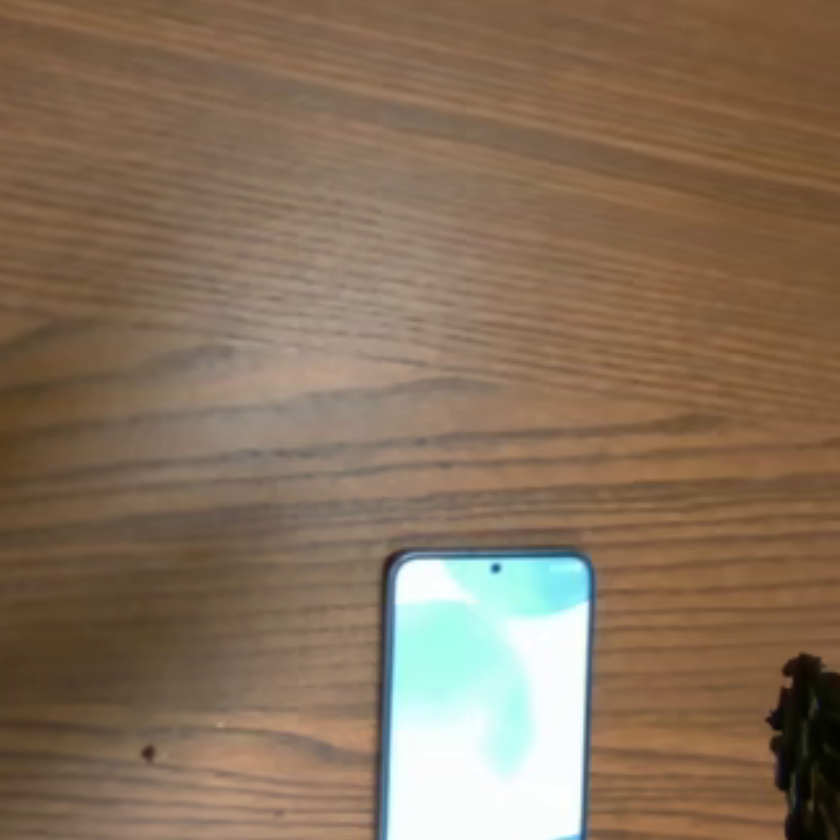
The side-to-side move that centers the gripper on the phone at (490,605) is 37 millimeters to the right.
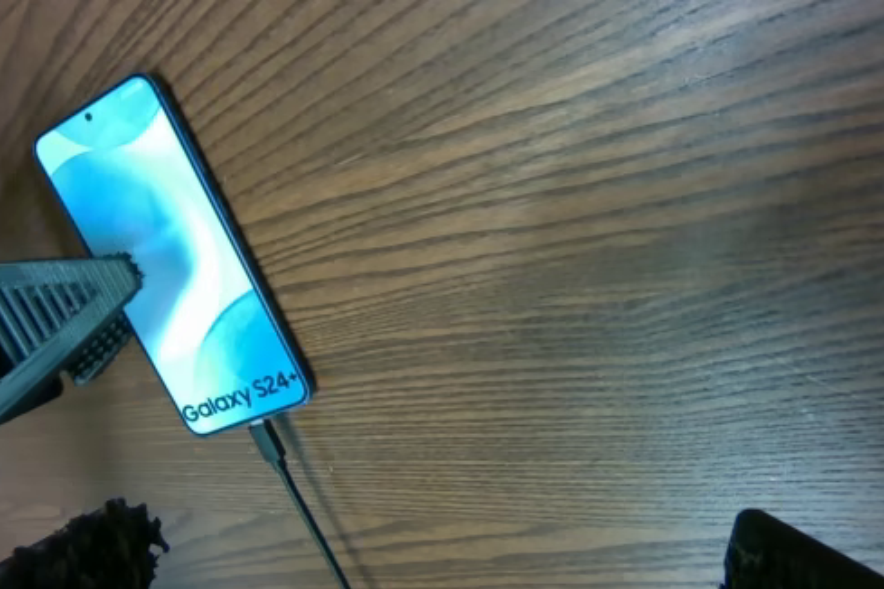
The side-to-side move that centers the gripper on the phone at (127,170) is 145 millimeters to the left.
